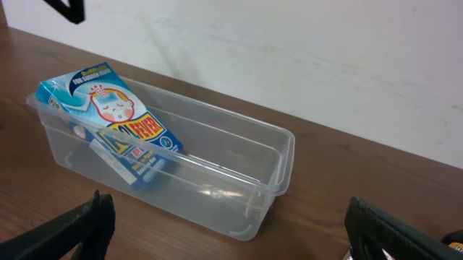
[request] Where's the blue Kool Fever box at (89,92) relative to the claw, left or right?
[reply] left
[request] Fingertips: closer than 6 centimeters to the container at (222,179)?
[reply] no
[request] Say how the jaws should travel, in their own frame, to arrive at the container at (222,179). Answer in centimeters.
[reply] left 0.7 centimeters; down 7.0 centimeters; forward 11.7 centimeters
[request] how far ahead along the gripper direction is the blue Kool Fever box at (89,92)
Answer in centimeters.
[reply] 22.6 centimeters
